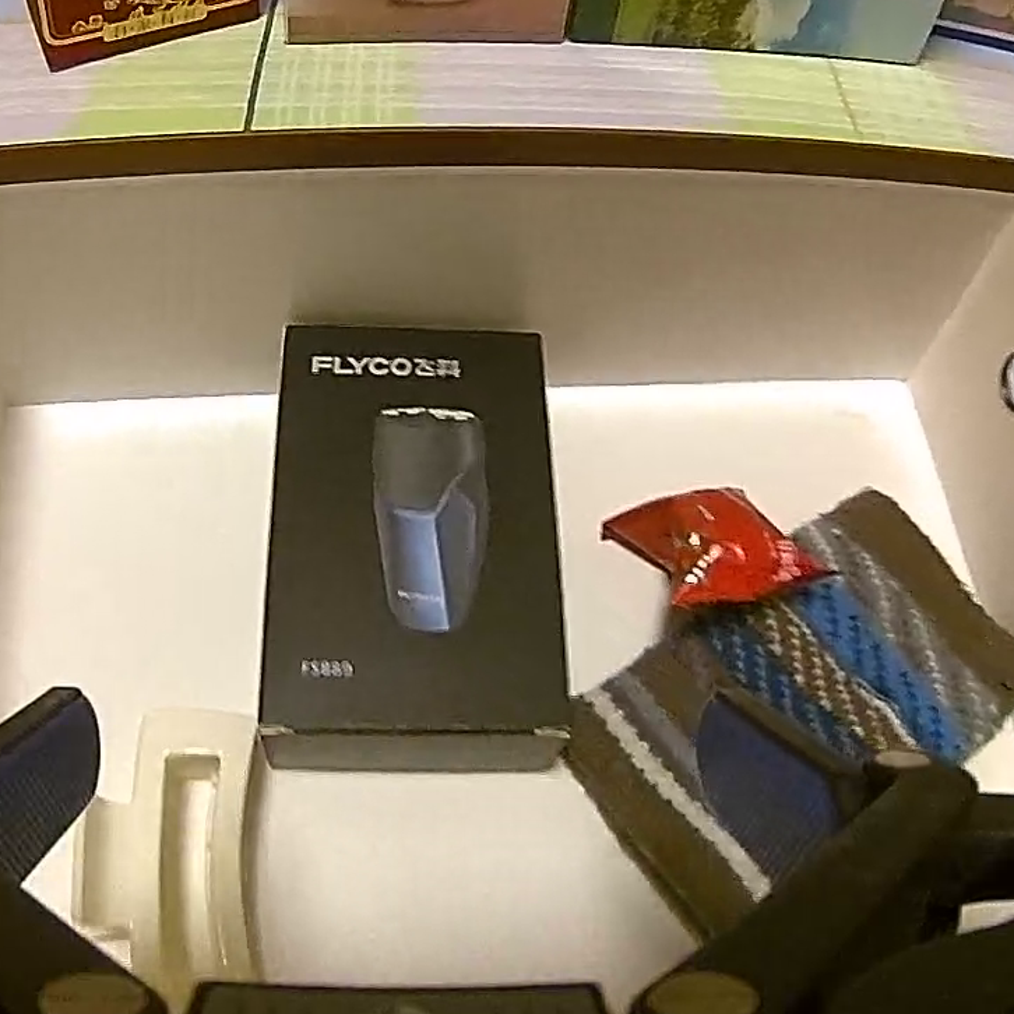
<question>Would the striped knitted pouch have to move rightward in the picture to reach its centre?</question>
<answer>no</answer>
<question>Within the frame, could more equal-width items be lined up side by side to the right of the striped knitted pouch than to its left?</question>
<answer>no</answer>
